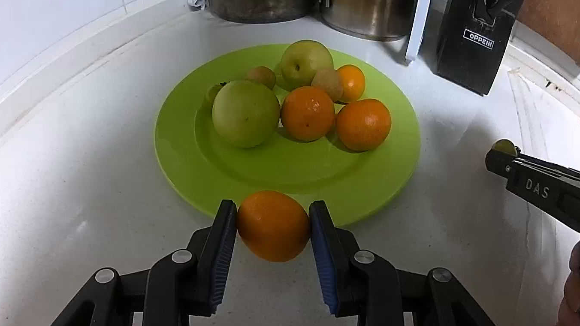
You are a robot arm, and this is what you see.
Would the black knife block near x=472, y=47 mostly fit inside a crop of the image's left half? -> no
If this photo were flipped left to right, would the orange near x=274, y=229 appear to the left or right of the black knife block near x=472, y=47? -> right
